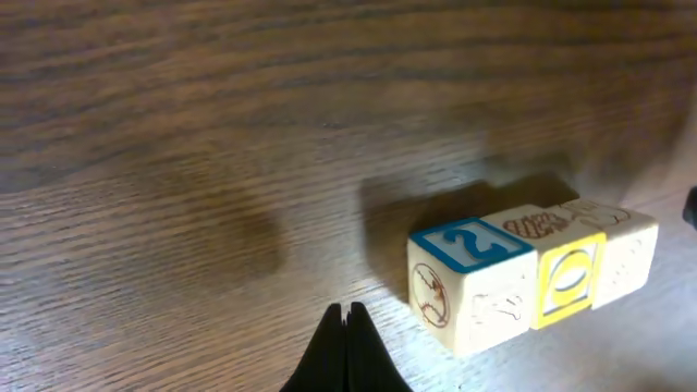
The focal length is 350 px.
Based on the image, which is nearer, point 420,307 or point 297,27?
point 297,27

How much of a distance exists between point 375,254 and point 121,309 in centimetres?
7.5

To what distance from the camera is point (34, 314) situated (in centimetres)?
8.6

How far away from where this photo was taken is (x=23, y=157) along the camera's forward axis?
0.076m

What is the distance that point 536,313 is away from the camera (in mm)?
116

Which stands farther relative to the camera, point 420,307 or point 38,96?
point 420,307

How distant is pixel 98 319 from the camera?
9.2 centimetres

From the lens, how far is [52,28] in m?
0.073

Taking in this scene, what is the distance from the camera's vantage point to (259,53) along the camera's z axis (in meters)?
0.089

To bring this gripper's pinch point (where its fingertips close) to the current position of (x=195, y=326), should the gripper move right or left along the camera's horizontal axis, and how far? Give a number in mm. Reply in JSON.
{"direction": "left", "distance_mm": 44}

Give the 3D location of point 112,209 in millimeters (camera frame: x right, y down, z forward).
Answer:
(-58, 3, 86)

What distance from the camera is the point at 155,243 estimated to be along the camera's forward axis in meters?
0.092

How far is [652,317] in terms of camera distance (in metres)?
0.217

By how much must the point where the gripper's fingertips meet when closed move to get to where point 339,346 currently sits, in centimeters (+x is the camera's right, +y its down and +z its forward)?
(-0.1, -0.4, -2.5)

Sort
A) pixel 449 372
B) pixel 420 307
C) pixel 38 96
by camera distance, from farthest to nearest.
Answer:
pixel 449 372 > pixel 420 307 > pixel 38 96

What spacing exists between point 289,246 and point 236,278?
1.8cm

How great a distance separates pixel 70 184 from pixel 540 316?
14.0 cm

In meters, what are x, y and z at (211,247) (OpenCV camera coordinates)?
(-0.038, 0.014, 0.098)

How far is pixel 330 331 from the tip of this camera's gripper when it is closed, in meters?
0.021

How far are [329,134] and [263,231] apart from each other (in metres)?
0.034

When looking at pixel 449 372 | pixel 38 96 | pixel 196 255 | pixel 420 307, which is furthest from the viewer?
pixel 449 372

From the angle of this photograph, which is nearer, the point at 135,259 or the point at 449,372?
the point at 135,259

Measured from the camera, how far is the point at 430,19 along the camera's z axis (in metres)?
0.104

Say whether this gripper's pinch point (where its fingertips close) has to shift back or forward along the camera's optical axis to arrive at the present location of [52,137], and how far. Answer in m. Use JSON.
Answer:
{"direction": "back", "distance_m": 0.018}

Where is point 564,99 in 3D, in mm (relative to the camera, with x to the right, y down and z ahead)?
(83, -38, 135)
